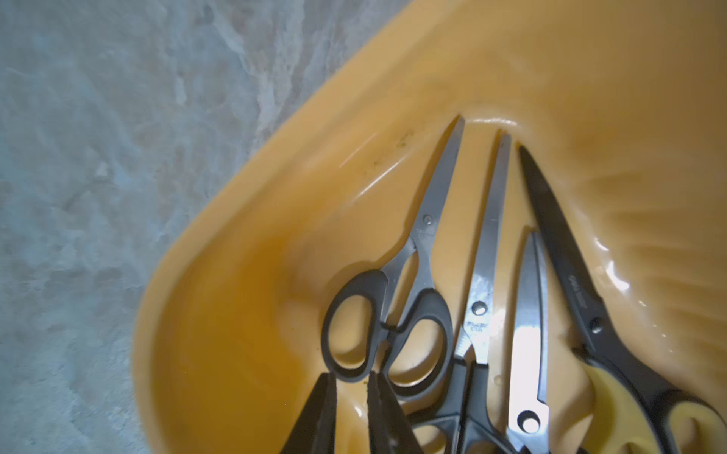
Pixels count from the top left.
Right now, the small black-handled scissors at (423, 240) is 56 mm from the gripper tips.
